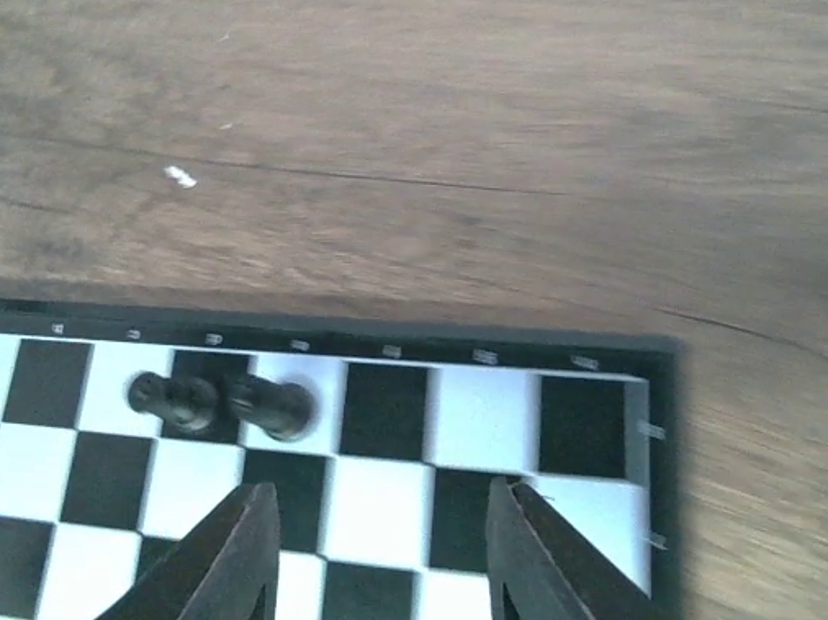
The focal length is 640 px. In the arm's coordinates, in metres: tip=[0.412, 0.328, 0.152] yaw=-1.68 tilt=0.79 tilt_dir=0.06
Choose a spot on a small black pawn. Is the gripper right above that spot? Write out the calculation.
Small black pawn: pixel (184, 403)
Going straight down, the gripper lands at: (439, 519)
Offset right in the picture: about -0.080 m
Offset up in the picture: about 0.034 m
Picture right, in the arm's axes = (cos(yaw), sin(yaw)) = (cos(-1.68), sin(-1.68)) = (-0.109, -0.994)
Picture up, in the arm's axes = (-sin(yaw), cos(yaw)) = (0.994, -0.109)
Move = offset right * picture right + offset up * picture up = -0.080 * (-0.109, -0.994) + 0.034 * (0.994, -0.109) = (0.043, 0.076) m
Target = tip + move = (0.412, 0.328) + (0.043, 0.076) = (0.455, 0.404) m
Distance to move = sqrt(0.043^2 + 0.076^2) = 0.087 m
Lined up (within 0.02 m)? 0.087 >= 0.02, so no
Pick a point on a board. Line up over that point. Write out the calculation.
Board: pixel (31, 496)
Going straight down, the gripper lands at: (439, 519)
Offset right in the picture: about -0.142 m
Offset up in the picture: about 0.006 m
Picture right, in the arm's axes = (cos(yaw), sin(yaw)) = (cos(-1.68), sin(-1.68)) = (-0.109, -0.994)
Picture up, in the arm's axes = (-sin(yaw), cos(yaw)) = (0.994, -0.109)
Move = offset right * picture right + offset up * picture up = -0.142 * (-0.109, -0.994) + 0.006 * (0.994, -0.109) = (0.021, 0.140) m
Target = tip + move = (0.412, 0.328) + (0.021, 0.140) = (0.433, 0.468) m
Distance to move = sqrt(0.021^2 + 0.140^2) = 0.142 m
Lined up before moving (within 0.02 m)? 0.142 >= 0.02, so no
